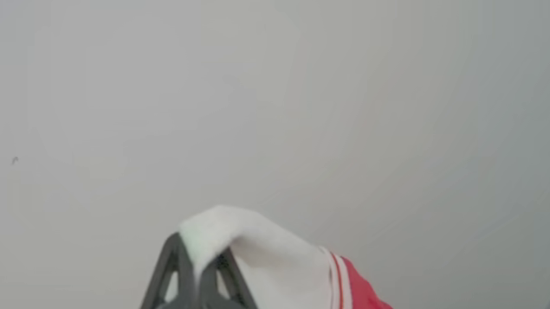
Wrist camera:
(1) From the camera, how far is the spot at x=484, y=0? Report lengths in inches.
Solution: 18.7
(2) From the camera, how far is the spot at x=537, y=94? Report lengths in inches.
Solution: 21.5
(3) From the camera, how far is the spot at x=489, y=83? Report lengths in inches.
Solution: 20.4
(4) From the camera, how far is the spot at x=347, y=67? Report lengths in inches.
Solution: 17.8
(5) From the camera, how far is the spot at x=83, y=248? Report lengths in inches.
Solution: 16.8
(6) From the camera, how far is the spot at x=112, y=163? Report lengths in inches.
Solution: 16.0
